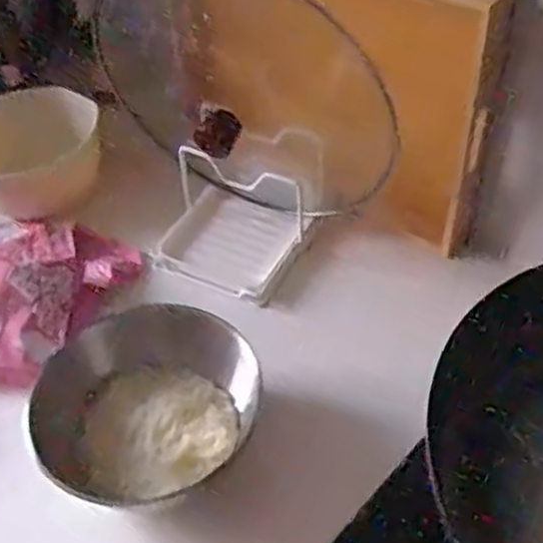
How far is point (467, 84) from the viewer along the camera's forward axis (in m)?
0.646

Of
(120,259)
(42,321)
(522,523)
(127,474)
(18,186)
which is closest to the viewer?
(522,523)

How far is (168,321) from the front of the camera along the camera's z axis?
2.119ft

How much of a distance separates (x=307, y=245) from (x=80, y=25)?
0.465 meters

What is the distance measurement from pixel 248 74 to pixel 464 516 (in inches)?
19.63

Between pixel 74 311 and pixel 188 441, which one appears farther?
pixel 74 311

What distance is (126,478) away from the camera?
1.928ft

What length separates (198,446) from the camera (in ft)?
1.956

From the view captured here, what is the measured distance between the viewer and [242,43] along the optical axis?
2.517 ft

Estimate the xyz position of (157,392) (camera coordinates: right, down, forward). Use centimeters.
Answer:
(-10.0, 10.6, 62.9)

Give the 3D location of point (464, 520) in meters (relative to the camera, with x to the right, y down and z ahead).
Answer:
(0.136, 0.175, 0.506)

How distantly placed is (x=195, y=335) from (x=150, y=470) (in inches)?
4.88

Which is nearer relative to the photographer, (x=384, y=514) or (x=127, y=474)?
(x=384, y=514)

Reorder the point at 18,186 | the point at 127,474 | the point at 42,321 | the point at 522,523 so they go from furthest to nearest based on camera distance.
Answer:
the point at 18,186 → the point at 42,321 → the point at 127,474 → the point at 522,523

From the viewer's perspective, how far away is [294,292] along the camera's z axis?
74.7cm

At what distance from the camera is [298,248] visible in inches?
30.27

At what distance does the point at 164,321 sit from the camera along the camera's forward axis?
645 millimetres

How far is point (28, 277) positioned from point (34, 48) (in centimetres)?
37.3

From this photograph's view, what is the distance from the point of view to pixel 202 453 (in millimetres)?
595

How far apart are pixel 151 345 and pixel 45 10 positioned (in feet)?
1.756

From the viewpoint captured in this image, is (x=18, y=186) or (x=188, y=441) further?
(x=18, y=186)

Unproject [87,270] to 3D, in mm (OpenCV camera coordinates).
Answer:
(-191, -1, 750)

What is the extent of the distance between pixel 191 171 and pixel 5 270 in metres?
0.224
